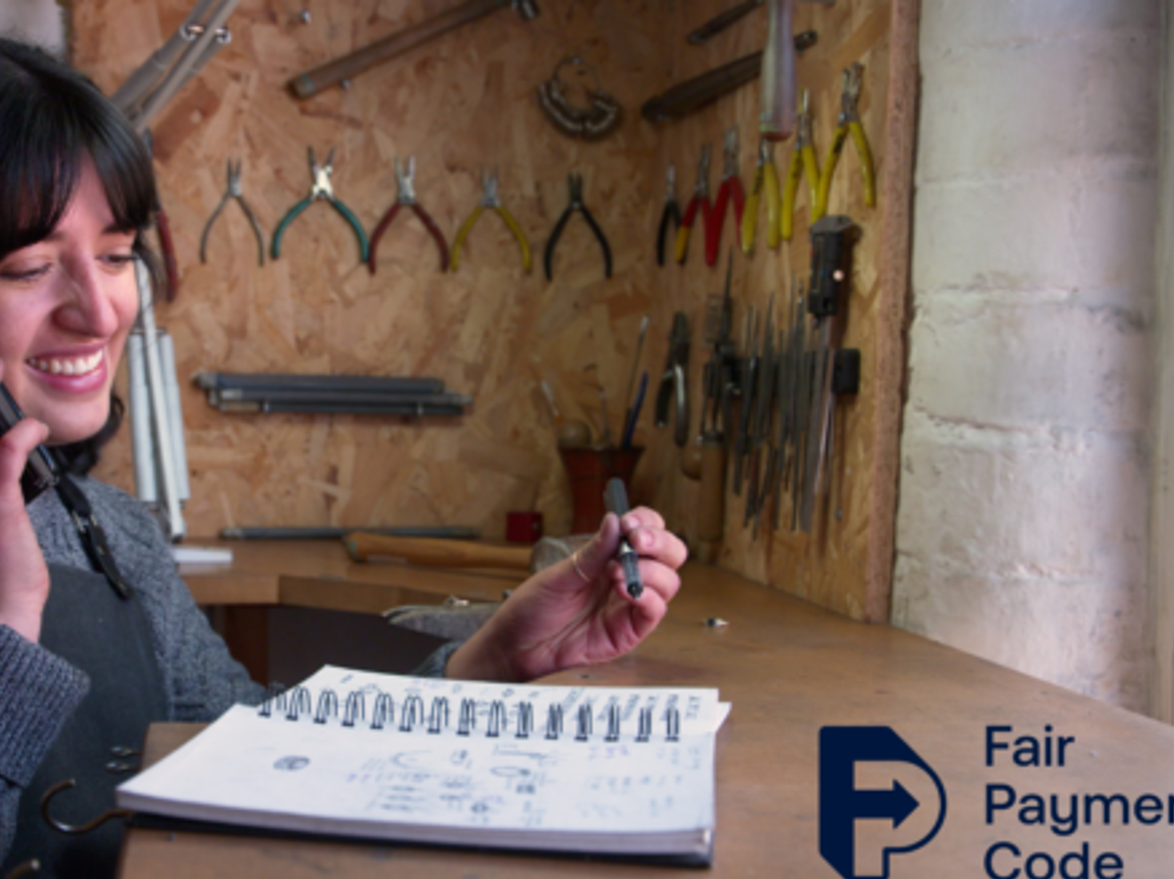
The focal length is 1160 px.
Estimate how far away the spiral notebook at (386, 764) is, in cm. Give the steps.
Opposite edges: (118, 787), (715, 826)
Physical span ≈ 34.1 cm
Span in the image = √((715 − 118)² + (826 − 787)²) = 598 px
Depth = focal length × physical span / span in the image = 1160 × 34.1 / 598 = 66.1 cm
